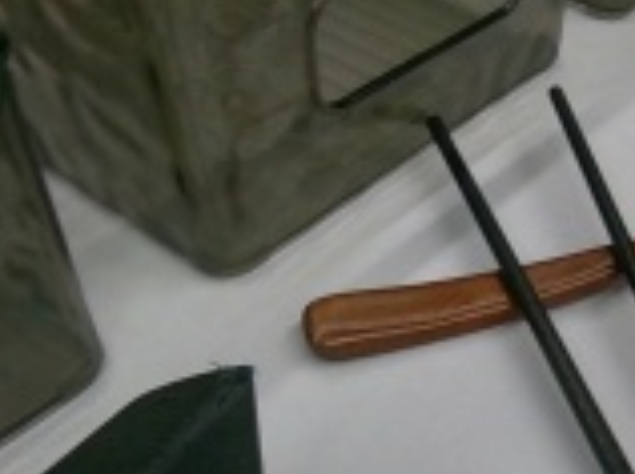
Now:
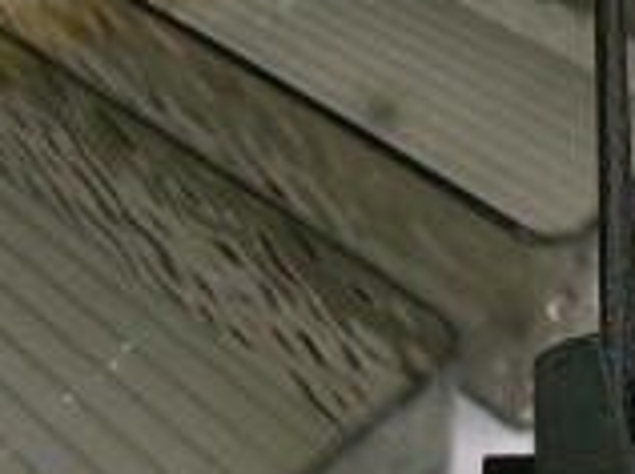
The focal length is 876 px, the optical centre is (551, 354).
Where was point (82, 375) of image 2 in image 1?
out of view
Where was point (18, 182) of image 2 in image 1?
out of view
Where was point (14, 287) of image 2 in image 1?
out of view
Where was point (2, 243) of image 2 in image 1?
out of view
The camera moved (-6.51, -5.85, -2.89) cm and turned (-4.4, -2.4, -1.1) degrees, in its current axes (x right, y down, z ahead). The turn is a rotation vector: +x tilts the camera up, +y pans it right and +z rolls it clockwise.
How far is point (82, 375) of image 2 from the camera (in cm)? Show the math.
Match in image 1: out of view, so can't triangulate
Estimated depth ≈ 24.1 cm
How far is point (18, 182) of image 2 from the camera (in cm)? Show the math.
Match in image 1: out of view, so can't triangulate
Estimated depth ≈ 28.2 cm
